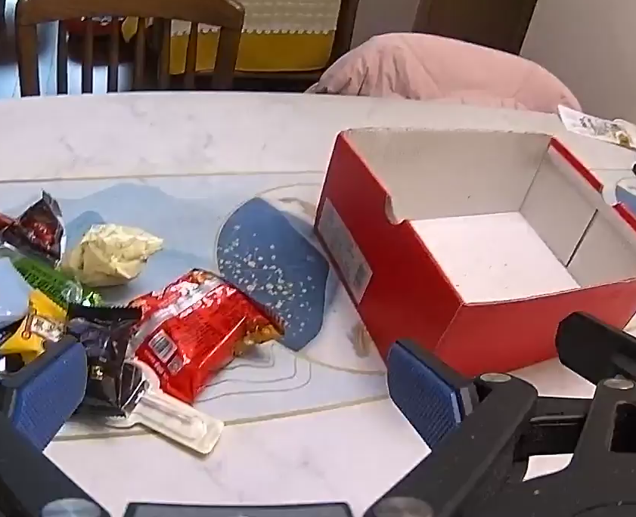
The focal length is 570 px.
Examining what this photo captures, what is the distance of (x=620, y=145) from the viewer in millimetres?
926

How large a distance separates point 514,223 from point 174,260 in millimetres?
394

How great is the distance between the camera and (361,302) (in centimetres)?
47.4

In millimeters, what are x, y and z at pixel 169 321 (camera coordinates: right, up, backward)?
(-104, -46, -390)

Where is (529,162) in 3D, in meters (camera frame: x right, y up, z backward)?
(0.244, 0.104, -0.608)

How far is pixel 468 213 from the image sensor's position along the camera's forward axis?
0.62 meters

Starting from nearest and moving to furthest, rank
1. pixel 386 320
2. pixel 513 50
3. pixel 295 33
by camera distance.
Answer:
pixel 386 320 < pixel 295 33 < pixel 513 50

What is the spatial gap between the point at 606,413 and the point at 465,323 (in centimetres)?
28.4

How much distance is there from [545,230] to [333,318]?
0.994 feet

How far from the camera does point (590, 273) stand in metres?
0.56

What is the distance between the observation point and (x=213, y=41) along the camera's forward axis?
79.29 inches

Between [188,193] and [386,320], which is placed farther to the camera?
[188,193]

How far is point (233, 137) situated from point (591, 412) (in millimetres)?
600

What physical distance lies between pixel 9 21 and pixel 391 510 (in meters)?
3.29

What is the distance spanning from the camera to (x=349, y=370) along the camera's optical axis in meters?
0.43

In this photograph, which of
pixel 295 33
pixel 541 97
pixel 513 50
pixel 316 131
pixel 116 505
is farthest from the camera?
pixel 513 50

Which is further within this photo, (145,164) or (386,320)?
(145,164)

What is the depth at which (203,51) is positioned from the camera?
2.02m

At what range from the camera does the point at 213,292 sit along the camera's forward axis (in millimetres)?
412

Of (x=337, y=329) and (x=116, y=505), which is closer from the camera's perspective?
(x=116, y=505)

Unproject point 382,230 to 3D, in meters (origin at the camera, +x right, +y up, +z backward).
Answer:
(0.050, 0.021, -0.436)

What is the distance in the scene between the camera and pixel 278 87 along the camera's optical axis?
2274mm

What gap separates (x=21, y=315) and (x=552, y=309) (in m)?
0.39
